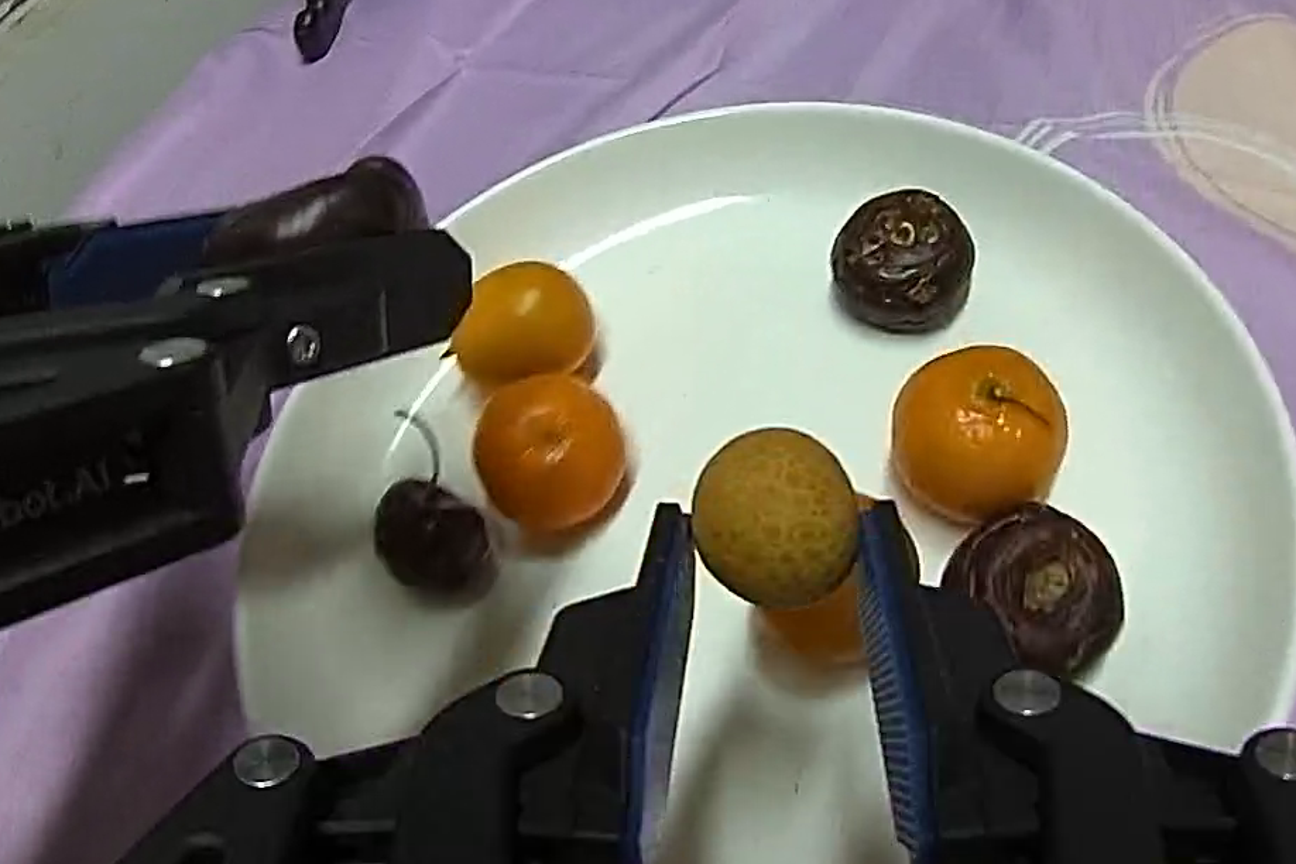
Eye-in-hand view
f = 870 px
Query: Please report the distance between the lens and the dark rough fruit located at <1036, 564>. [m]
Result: roughly 0.171 metres
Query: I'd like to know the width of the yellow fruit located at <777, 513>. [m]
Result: roughly 0.022 metres
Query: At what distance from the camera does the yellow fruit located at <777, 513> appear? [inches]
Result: roughly 4.4 inches
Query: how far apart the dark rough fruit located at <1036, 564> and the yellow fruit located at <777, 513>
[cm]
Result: roughly 8.5 centimetres
